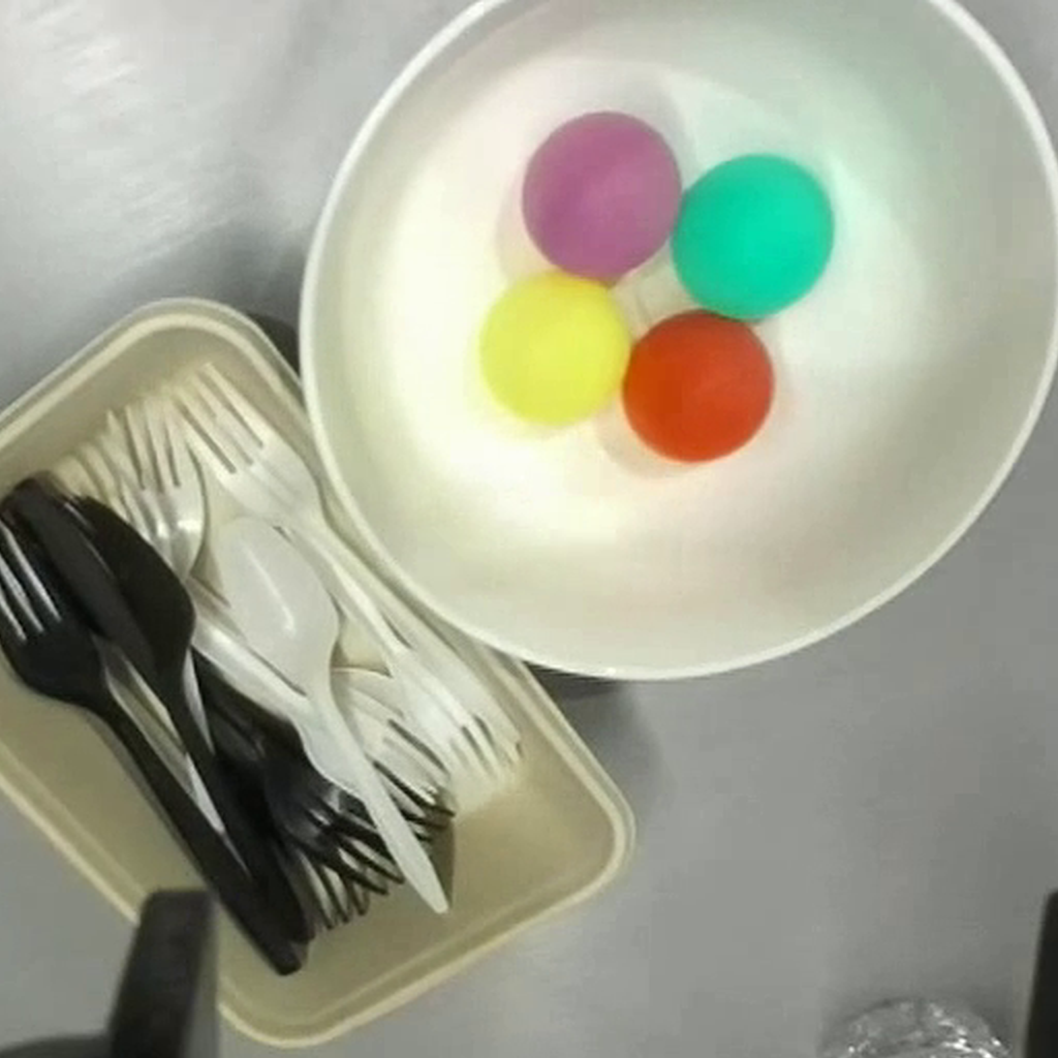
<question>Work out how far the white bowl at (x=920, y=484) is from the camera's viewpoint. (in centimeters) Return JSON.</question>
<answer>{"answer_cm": 38.4}</answer>
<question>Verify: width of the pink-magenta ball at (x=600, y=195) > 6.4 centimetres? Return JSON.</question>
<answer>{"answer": false}</answer>
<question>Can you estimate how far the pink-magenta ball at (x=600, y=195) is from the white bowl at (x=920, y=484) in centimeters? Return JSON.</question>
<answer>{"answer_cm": 10.9}</answer>
